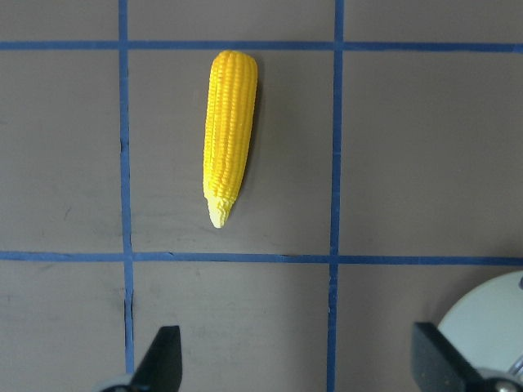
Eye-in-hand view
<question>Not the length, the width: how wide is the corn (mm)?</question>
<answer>I'd say 47 mm.</answer>
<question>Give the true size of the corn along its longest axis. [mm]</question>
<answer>Approximately 186 mm.</answer>
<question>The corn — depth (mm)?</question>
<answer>About 385 mm from the camera.</answer>
